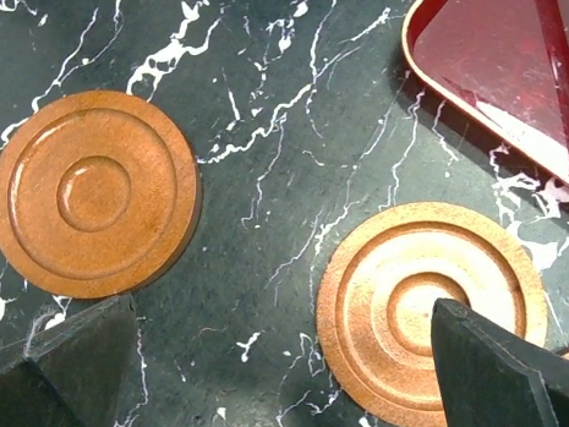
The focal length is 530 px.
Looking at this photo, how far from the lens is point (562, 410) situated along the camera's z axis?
71 mm

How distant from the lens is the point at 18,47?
0.312 m

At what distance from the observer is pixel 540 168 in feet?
0.882

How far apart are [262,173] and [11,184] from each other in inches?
5.12

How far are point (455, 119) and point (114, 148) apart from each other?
0.588 ft

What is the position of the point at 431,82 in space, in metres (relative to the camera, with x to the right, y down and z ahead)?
(0.073, -0.064, 0.263)

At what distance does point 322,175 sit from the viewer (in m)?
0.279

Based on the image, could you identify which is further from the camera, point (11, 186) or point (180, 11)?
point (180, 11)

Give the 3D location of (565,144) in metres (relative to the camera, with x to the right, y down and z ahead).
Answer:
(0.145, -0.035, 0.268)

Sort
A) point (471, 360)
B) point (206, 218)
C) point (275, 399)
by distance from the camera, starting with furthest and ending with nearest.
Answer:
point (206, 218) → point (275, 399) → point (471, 360)

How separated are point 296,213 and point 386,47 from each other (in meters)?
0.104

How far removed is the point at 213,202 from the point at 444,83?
13.7 cm

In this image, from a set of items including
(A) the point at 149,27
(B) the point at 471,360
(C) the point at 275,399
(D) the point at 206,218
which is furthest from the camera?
(A) the point at 149,27

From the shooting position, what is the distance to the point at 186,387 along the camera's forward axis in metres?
0.261

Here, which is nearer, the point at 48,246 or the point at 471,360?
the point at 471,360

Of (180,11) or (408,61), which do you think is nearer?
(408,61)

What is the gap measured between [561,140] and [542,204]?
0.035 meters

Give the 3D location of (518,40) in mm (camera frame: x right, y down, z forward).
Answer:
(125, -92, 282)

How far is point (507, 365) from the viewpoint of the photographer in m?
0.091

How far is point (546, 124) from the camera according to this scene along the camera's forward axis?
10.67 inches

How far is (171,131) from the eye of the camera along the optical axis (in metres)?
0.278

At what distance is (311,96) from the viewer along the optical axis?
0.289 m

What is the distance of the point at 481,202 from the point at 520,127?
44 millimetres
